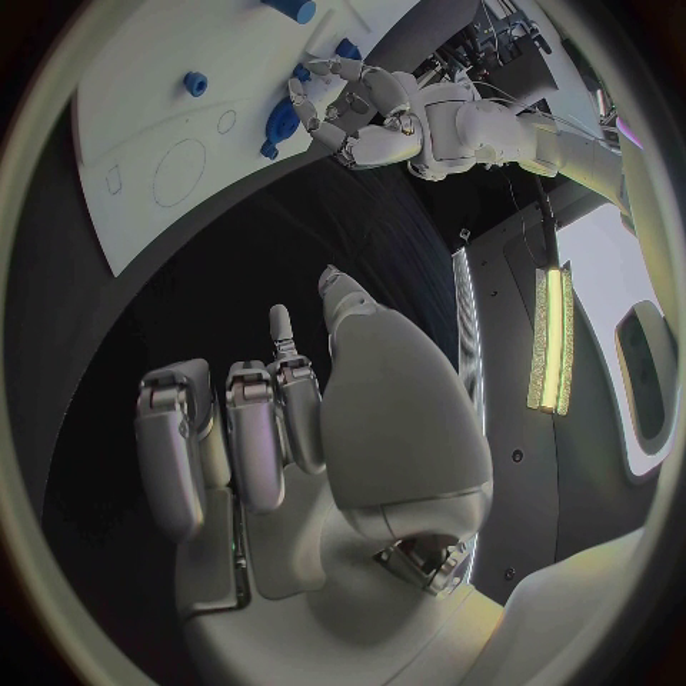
<question>distance camera the surface at (239, 172)
Report lengths in mm. A rough figure will do.</question>
<answer>212 mm</answer>
<question>closer to camera: the surface at (220, 153) or the surface at (285, 153)?</question>
<answer>The surface at (220, 153)</answer>
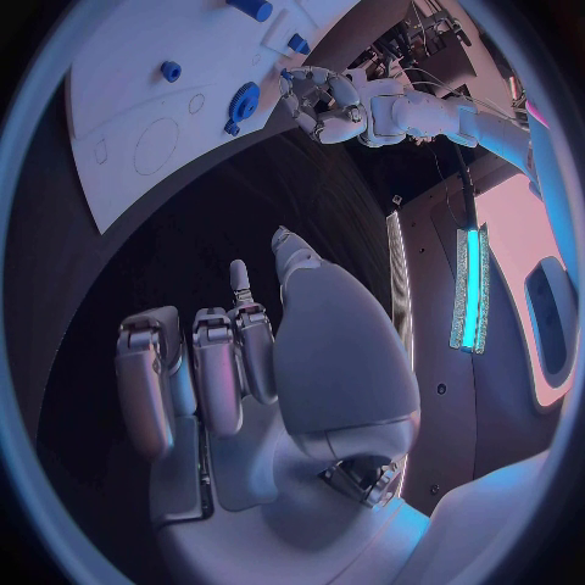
<question>distance camera the surface at (173, 137)
Report lengths in mm. A rough figure will do.</question>
<answer>140 mm</answer>
<question>closer to camera: the surface at (246, 124) or the surface at (193, 124)?</question>
<answer>The surface at (193, 124)</answer>
